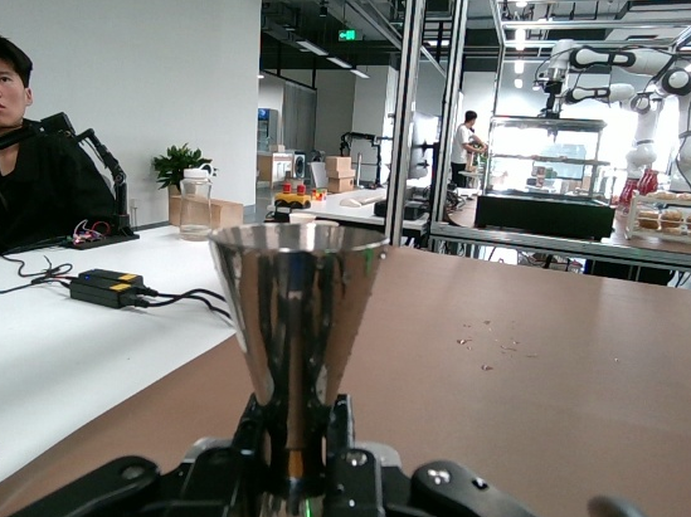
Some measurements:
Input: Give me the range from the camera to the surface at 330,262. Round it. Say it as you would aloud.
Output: four inches
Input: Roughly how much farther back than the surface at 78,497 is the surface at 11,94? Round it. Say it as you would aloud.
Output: forty-three inches
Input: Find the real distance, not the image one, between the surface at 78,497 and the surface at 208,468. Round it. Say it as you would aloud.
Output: one inch
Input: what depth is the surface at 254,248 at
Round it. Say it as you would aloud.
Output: four inches
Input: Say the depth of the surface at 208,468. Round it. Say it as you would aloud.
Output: four inches
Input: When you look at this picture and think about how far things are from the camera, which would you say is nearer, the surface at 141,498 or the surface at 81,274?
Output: the surface at 141,498
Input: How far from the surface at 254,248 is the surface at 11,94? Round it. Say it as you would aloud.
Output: fifty-six inches
